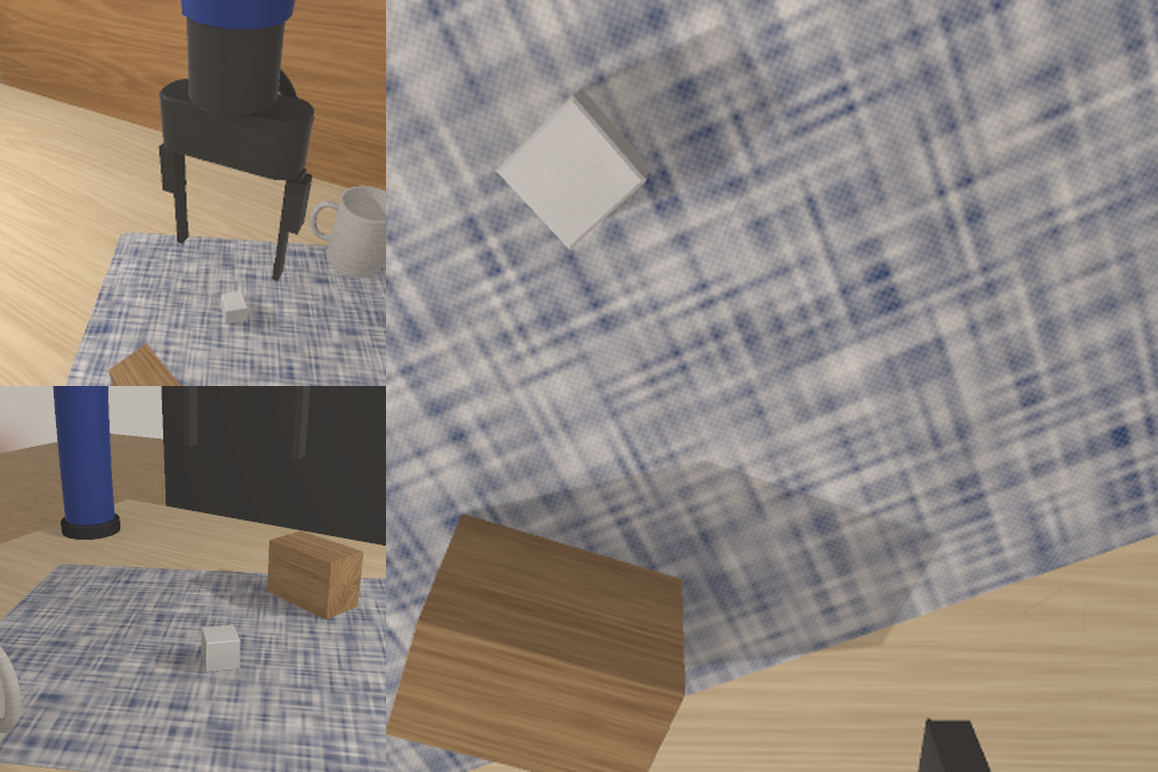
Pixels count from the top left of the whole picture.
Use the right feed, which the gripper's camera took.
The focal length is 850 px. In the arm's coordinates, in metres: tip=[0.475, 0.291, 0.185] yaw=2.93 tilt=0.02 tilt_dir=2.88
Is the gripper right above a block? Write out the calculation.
Block: pixel (574, 168)
Where the gripper would land: (632, 344)
Error right in the picture ~ -0.013 m
Error up in the picture ~ 0.063 m
Picture right, in the arm's axes = (cos(yaw), sin(yaw)) = (cos(2.93), sin(2.93)) = (-0.978, 0.210)
Picture up, in the arm's axes = (-sin(yaw), cos(yaw)) = (-0.210, -0.978)
Move = error right * picture right + error up * picture up = -0.013 * (-0.978, 0.210) + 0.063 * (-0.210, -0.978) = (-0.001, -0.064) m
Goal = tip + move = (0.475, 0.291) + (-0.001, -0.064) = (0.474, 0.227) m
Length of the move = sqrt((-0.001)**2 + (-0.064)**2) = 0.064 m
Lined up (within 0.02 m)? 0.064 >= 0.02, so no
